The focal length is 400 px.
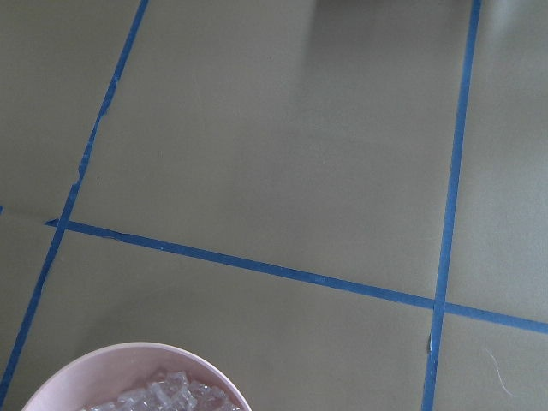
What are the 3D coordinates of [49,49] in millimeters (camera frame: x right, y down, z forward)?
(-274, -188, 479)

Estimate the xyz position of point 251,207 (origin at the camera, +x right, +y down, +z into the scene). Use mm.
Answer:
(-25, 4, 424)

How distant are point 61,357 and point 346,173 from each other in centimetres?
34.6

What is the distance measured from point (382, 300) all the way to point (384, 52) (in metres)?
0.283

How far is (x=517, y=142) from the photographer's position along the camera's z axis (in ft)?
1.418

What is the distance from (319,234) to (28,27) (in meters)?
0.438

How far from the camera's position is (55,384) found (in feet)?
0.984

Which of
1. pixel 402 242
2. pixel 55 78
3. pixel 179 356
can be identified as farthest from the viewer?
pixel 55 78

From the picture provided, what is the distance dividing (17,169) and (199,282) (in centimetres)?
24.5

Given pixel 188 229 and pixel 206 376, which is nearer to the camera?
pixel 206 376

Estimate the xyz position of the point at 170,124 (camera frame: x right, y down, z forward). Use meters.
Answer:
(-0.118, -0.090, 0.450)

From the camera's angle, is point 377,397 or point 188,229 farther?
point 188,229

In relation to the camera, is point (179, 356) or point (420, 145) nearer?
point (179, 356)

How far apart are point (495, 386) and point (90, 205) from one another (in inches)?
17.59

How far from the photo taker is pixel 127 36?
480 millimetres

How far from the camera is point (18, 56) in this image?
18.83 inches

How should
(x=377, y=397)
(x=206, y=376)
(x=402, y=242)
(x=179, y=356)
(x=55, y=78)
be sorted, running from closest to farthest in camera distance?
1. (x=179, y=356)
2. (x=206, y=376)
3. (x=377, y=397)
4. (x=402, y=242)
5. (x=55, y=78)

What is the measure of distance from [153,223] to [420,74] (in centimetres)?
34.5

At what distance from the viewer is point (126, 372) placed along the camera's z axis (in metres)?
0.344

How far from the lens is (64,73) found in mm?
470

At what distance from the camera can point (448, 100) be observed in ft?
1.466

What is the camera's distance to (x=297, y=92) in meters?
0.455

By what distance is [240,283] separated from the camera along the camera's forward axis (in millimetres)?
404
